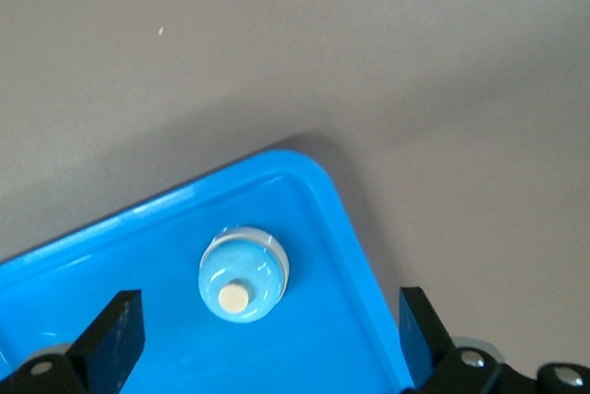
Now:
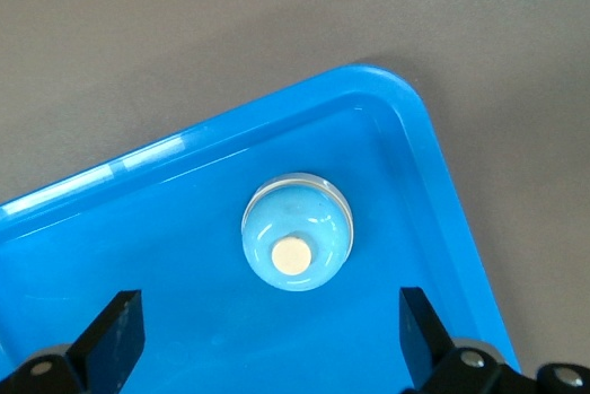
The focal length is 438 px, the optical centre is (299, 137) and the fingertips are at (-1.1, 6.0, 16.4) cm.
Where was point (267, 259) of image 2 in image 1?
[216, 299]
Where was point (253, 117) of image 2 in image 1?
[201, 192]
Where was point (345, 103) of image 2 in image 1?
[274, 177]
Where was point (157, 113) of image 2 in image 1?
[129, 183]
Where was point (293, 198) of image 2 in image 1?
[236, 251]
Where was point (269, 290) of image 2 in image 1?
[220, 322]
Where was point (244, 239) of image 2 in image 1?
[199, 283]
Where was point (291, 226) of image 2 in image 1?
[233, 274]
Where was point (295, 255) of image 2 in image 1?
[236, 297]
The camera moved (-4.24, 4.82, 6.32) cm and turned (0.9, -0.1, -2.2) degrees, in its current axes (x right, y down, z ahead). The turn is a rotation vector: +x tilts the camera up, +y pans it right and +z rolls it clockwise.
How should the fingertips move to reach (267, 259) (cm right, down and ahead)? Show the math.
Match in image 1: (216, 299)
Lens distortion: small
With the camera's turn undone = (216, 299) rotated by (-0.9, 0.1, 2.2) degrees = (210, 303)
Disparity in x = 210 - 267 = -57 px
Pixels from centre = 210 - 299 = -89 px
Depth = (focal length * move right - pixels from centre * move ahead) / disparity = (438 * (-4.24) - (-89) * 6.32) / (-57) = (-1857.12 - (-562.48)) / (-57) = -1294.64 / (-57) = 22.7 cm
Right of the camera = (x - centre x) * depth / focal length = (267 - 299) * 22.7 / 438 = -1.7 cm
Down from the camera = (y - centre y) * depth / focal length = (259 - 137) * 22.7 / 438 = 6.3 cm
Offset = (right, down, depth) - fingertips = (-1.7, 6.3, 22.7) - (-1.1, 6.0, 16.4) = (-0.6, 0.3, 6.3) cm
Between the fingers? no
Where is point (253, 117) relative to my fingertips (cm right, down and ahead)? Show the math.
Match in image 1: (201, 192)
Lens distortion: small
With the camera's turn undone = (201, 192) rotated by (-0.9, 0.1, 2.2) degrees = (199, 195)
Disparity in y = 195 - 117 = 78 px
Pixels from centre = 195 - 137 = 58 px
Depth = (focal length * move down - pixels from centre * move ahead) / disparity = (438 * 4.82 - 58 * 6.32) / 78 = (2111.16 - 366.56) / 78 = 1744.6 / 78 = 22.4 cm
Right of the camera = (x - centre x) * depth / focal length = (253 - 299) * 22.4 / 438 = -2.4 cm
Down from the camera = (y - centre y) * depth / focal length = (117 - 137) * 22.4 / 438 = -1.0 cm
Offset = (right, down, depth) - fingertips = (-2.4, -1.0, 22.4) - (-1.1, 6.0, 16.4) = (-1.3, -7.0, 6.0) cm
Between the fingers? no
